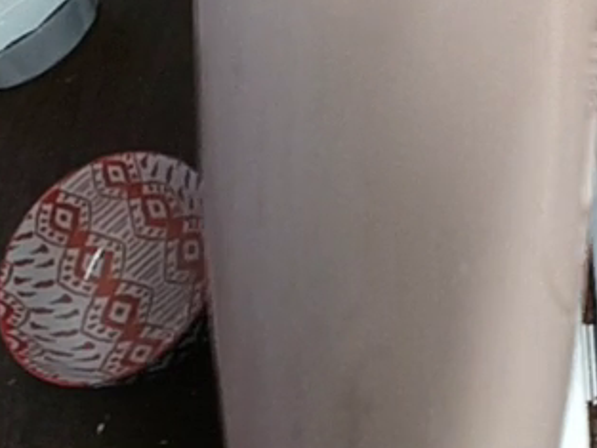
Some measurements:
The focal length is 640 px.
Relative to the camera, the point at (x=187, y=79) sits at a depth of 41 cm.
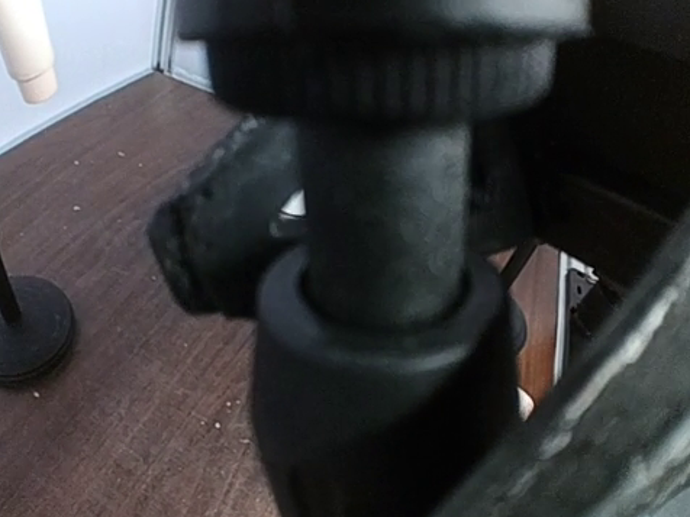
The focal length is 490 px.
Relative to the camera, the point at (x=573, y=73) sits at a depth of 8 cm.
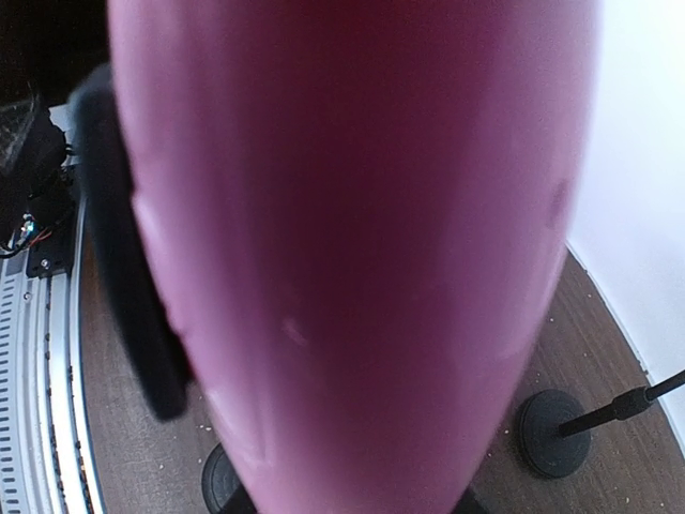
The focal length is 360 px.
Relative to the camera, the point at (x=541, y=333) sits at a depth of 42 cm.
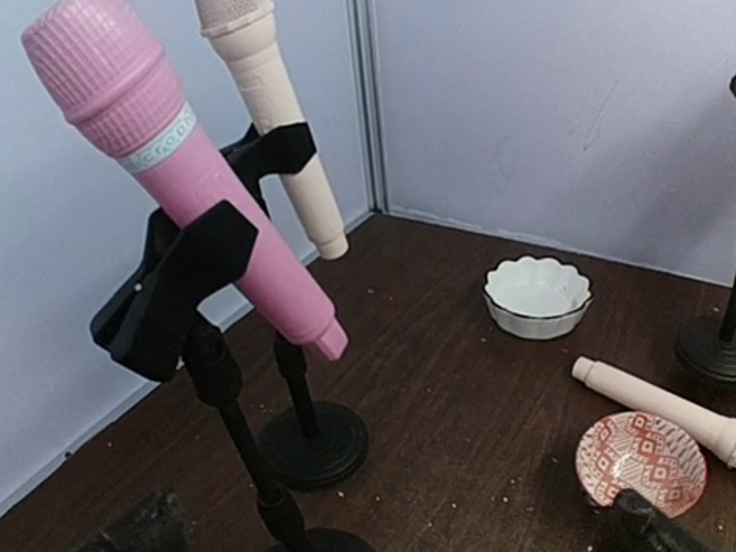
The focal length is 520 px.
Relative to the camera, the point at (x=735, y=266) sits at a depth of 68 cm.
